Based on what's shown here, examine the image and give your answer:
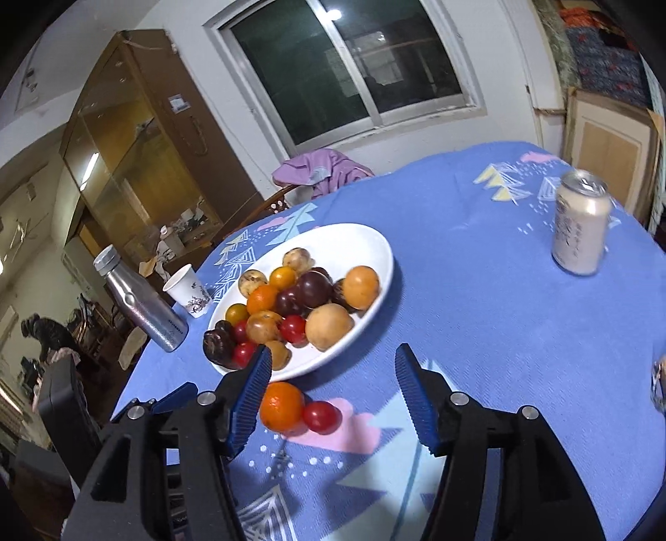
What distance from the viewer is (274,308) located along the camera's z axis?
11.38 inches

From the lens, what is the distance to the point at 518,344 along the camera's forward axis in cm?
16.6

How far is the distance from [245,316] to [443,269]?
0.789ft

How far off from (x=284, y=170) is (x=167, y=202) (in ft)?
3.183

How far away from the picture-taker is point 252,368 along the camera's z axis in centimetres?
9.7

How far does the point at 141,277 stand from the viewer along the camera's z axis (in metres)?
0.349

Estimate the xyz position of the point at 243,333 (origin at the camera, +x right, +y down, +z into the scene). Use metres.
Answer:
(-0.103, 0.056, 0.274)

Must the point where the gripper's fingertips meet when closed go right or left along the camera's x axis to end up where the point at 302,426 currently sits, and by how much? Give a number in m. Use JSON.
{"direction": "left", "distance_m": 0.029}

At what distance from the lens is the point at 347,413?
0.193 m

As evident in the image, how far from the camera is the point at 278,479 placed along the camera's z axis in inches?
6.52

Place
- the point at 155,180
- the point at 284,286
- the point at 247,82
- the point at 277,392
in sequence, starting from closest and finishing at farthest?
1. the point at 277,392
2. the point at 284,286
3. the point at 247,82
4. the point at 155,180

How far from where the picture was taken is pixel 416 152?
3.740 ft

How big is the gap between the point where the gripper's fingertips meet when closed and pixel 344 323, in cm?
9.9

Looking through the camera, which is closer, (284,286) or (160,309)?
(284,286)

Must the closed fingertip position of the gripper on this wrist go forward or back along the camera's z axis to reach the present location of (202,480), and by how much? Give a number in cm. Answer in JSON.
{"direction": "back", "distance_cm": 8.6}

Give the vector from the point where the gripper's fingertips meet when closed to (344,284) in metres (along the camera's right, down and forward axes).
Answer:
(0.008, -0.036, 0.101)

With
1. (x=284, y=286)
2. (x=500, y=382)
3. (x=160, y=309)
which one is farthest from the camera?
(x=160, y=309)

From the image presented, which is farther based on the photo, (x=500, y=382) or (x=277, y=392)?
(x=277, y=392)

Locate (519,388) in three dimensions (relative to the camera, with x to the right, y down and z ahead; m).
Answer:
(0.136, 0.077, 0.141)

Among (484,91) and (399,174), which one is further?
(484,91)

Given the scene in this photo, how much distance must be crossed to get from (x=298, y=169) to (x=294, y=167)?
2.6 cm

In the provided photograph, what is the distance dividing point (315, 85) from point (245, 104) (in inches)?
15.75

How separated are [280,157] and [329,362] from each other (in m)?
1.404

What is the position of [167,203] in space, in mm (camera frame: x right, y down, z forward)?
(-1151, -554, 1429)

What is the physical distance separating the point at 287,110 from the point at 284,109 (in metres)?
0.017

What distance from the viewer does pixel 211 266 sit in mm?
589

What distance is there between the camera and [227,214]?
120.6 centimetres
